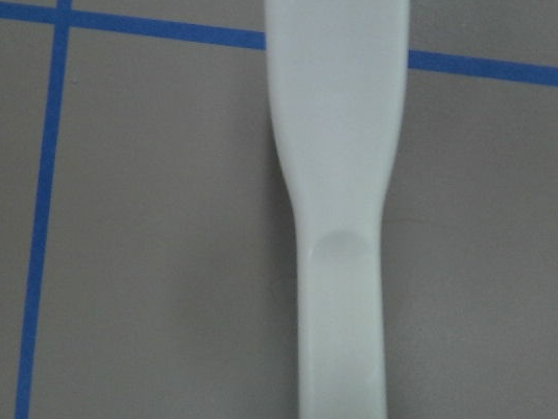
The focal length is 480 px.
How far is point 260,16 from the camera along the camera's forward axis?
283 millimetres

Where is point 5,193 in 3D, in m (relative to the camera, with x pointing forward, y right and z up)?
(0.320, -0.177, 0.010)

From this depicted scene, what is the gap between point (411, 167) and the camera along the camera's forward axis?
0.28m

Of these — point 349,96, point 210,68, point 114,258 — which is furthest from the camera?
point 114,258

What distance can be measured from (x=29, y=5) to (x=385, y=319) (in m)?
0.29

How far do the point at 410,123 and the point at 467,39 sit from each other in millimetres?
55

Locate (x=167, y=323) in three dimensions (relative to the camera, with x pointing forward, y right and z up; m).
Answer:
(0.309, -0.070, -0.072)

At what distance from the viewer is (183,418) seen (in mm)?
312

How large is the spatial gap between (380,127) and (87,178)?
22.7cm

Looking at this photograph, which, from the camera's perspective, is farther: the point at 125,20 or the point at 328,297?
the point at 125,20

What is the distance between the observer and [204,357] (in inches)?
12.06

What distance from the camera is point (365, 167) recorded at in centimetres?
14.0

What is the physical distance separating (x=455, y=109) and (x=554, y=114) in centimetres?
5.3

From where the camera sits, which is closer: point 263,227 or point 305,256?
point 305,256

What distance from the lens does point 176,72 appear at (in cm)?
29.4

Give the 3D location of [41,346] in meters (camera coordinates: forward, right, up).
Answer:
(0.325, -0.156, -0.090)

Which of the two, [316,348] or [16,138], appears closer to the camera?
[316,348]

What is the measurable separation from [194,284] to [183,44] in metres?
0.15

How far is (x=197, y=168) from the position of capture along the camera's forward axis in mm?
297

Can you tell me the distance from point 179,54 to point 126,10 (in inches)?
1.69

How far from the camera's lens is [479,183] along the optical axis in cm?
27.0

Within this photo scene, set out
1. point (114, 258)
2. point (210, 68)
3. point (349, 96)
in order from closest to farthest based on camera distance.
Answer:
point (349, 96) → point (210, 68) → point (114, 258)

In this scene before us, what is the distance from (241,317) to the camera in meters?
0.30
